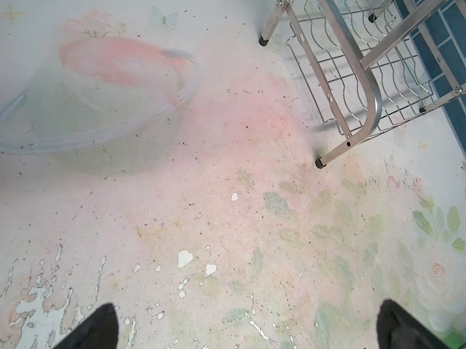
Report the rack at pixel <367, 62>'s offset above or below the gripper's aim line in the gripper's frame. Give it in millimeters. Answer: Move 40 millimeters up.
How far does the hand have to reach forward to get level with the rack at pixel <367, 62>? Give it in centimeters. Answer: Around 25.1 centimeters forward.
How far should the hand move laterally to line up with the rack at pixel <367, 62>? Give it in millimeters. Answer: 137 millimeters to the right, approximately.
